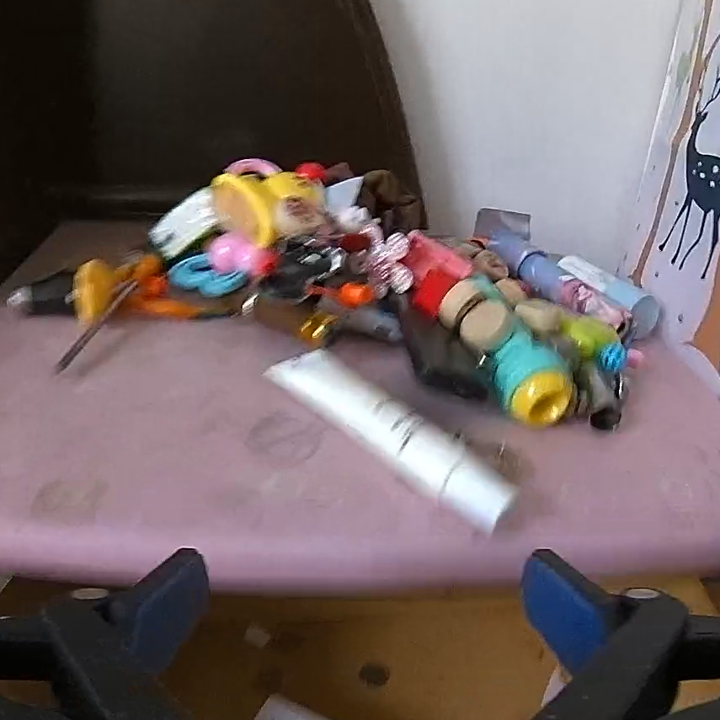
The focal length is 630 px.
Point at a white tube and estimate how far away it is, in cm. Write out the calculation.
Location: (434, 460)
Endpoints: (377, 454), (408, 409)
Span in pixels = √((408 - 377)² + (454 - 409)²) = 55 px
True span ≈ 2.3 cm
Depth = focal length × true span / span in pixels = 630 × 2.3 / 55 = 26.3 cm
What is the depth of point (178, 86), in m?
0.449
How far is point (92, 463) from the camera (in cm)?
23.3
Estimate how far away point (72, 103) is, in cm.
44.1
